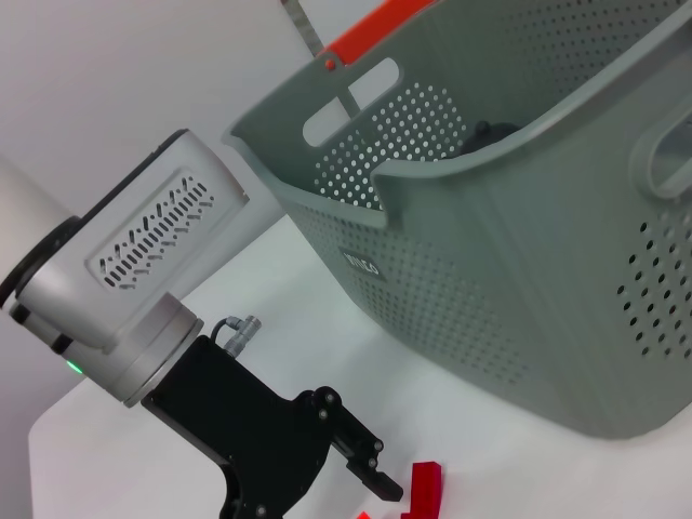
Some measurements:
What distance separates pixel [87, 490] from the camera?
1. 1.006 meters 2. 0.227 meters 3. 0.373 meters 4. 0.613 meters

4. 0.613 meters

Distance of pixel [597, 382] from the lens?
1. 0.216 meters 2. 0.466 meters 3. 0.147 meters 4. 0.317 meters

4. 0.317 meters

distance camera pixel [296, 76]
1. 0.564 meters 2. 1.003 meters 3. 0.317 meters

1. 0.564 meters

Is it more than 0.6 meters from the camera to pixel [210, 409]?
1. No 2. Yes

1. No

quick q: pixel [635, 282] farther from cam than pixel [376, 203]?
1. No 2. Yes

1. No

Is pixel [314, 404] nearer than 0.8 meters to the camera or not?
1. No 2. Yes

2. Yes

